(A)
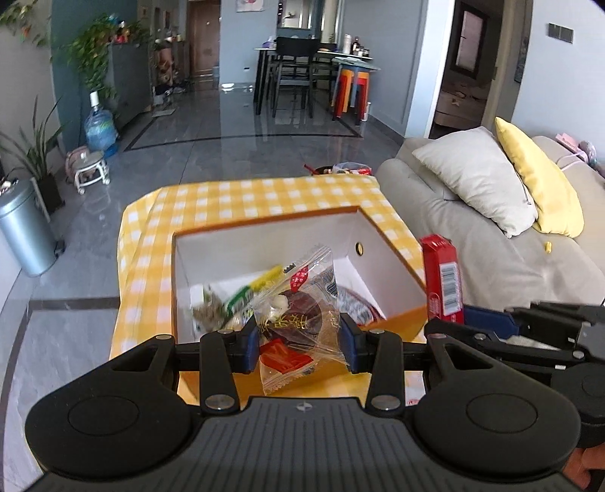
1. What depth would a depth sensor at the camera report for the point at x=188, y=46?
400.4 cm
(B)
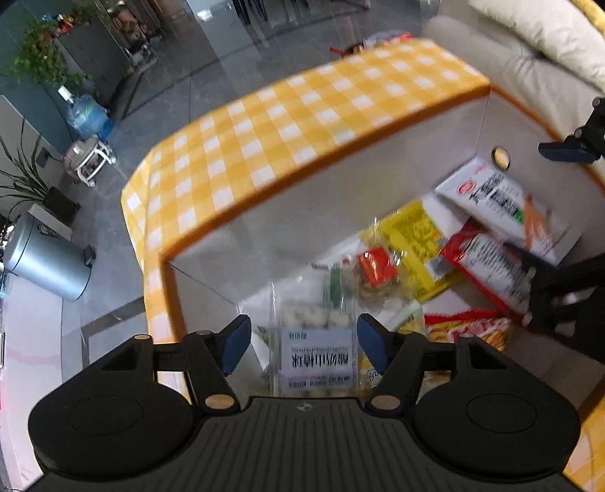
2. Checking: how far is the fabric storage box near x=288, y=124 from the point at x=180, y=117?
128.0 cm
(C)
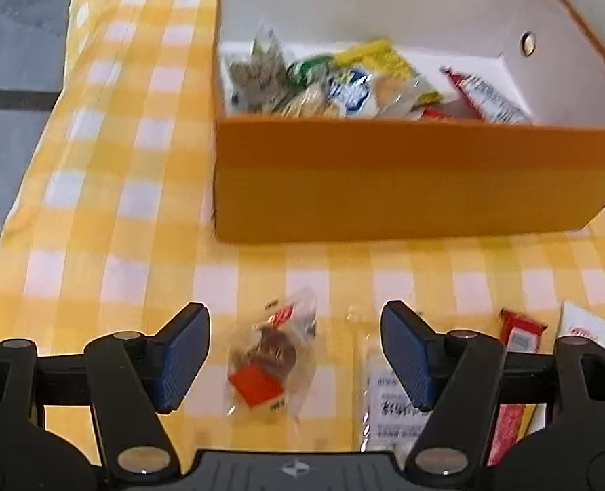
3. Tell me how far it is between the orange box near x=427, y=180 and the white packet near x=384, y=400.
12.6 cm
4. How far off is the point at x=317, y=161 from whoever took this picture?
25.9 cm
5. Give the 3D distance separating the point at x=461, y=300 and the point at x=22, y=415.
29.6 cm
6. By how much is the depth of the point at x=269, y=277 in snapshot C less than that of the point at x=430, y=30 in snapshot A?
124.2 cm
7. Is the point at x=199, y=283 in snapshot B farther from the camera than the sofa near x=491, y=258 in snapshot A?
Nope
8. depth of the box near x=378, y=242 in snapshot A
41.3 cm
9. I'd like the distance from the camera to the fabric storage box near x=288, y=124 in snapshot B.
36.6 cm
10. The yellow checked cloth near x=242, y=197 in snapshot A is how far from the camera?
65.0 cm
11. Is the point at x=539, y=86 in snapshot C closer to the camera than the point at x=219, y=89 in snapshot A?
Yep
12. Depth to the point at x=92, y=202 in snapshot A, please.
132.2 cm
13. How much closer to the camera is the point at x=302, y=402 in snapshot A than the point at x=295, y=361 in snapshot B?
10.3 cm
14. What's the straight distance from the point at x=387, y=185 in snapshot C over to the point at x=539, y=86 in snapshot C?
24.0 cm
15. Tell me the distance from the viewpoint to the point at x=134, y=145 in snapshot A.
200.0 cm
